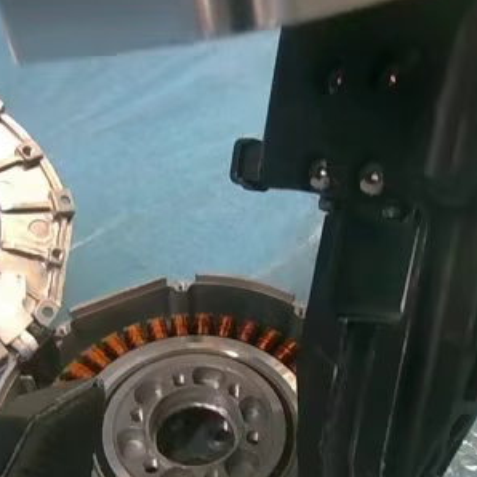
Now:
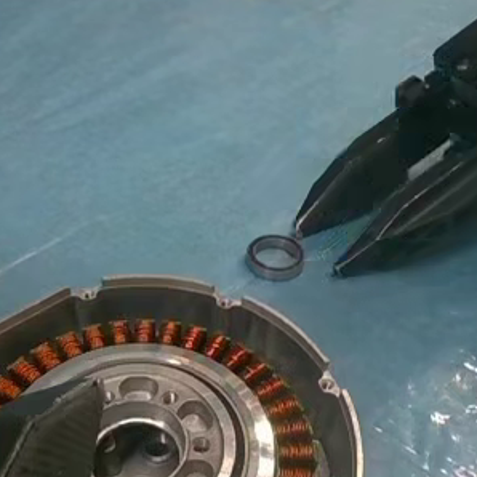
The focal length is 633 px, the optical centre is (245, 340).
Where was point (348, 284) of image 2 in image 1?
hidden
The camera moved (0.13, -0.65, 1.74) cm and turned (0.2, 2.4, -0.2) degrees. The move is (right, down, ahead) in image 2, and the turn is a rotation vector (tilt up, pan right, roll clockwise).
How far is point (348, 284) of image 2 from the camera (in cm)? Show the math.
In image 1: hidden, so can't triangulate
Estimated depth ≈ 21.3 cm
